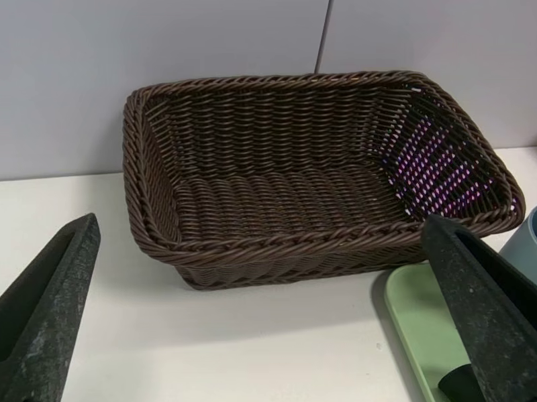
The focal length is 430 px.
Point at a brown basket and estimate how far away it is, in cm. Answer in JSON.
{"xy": [306, 174], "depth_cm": 46.1}
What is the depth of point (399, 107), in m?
0.430
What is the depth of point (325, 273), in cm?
38.2
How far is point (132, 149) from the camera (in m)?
0.342
